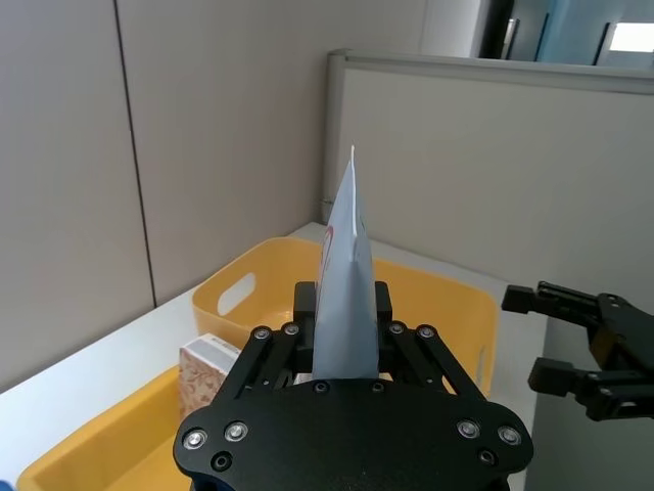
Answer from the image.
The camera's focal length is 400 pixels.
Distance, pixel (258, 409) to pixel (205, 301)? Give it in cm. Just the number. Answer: 33.5
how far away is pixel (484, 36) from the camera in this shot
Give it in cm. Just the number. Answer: 163.5
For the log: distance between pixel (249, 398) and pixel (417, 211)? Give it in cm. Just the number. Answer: 70.9
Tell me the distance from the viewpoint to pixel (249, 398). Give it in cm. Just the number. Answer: 11.6
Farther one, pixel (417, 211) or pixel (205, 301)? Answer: pixel (417, 211)
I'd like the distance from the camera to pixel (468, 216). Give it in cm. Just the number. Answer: 73.6
